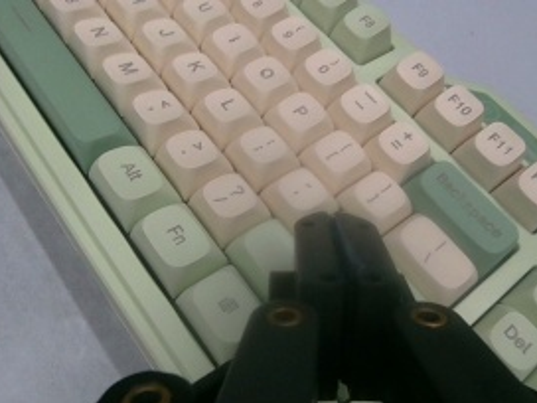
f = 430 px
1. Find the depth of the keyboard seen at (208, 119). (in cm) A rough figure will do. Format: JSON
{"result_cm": 13}
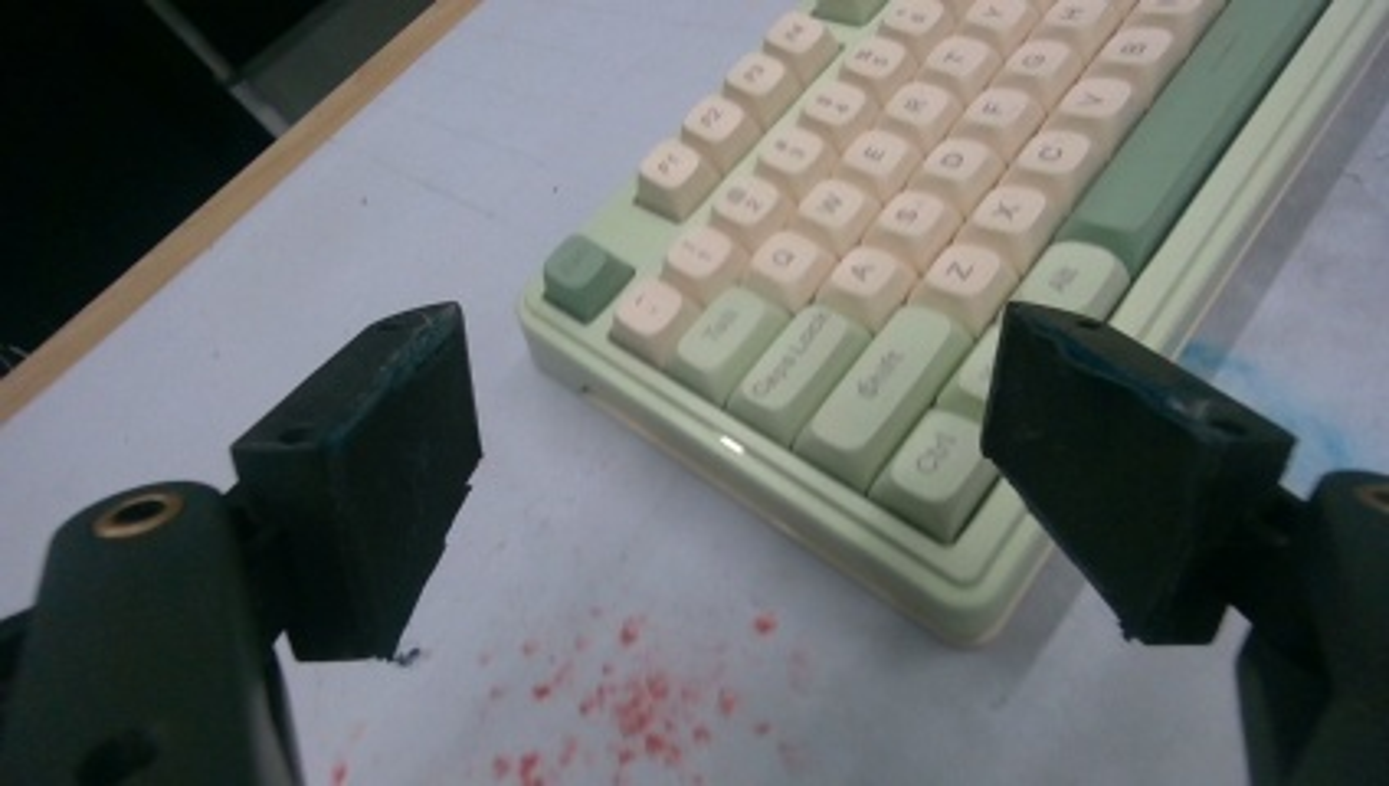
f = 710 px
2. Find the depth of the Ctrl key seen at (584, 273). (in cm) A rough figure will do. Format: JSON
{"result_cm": 18}
